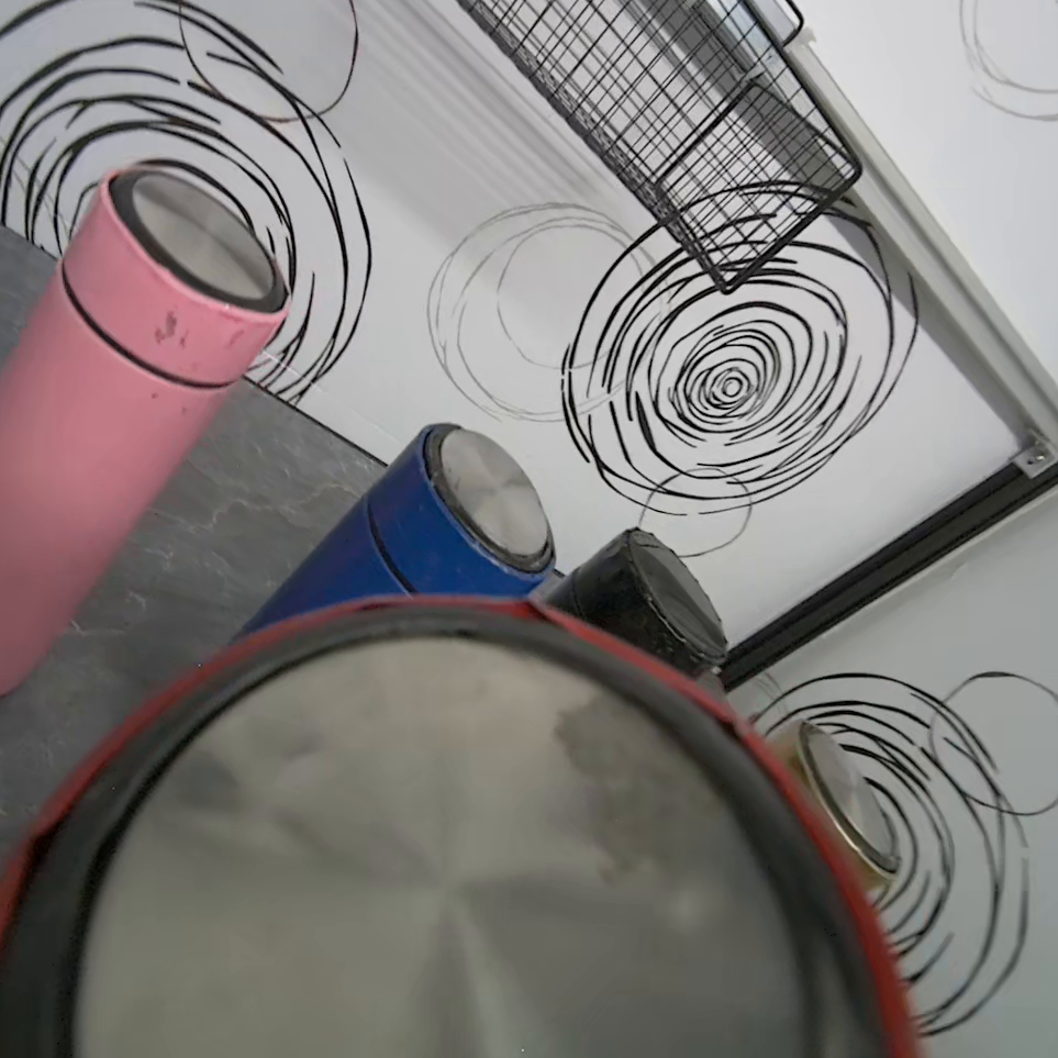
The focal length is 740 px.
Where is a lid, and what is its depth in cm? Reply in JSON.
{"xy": [480, 480], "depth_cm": 25.1}
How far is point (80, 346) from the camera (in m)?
0.220
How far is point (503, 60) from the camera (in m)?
0.524
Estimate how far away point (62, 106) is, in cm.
51.7
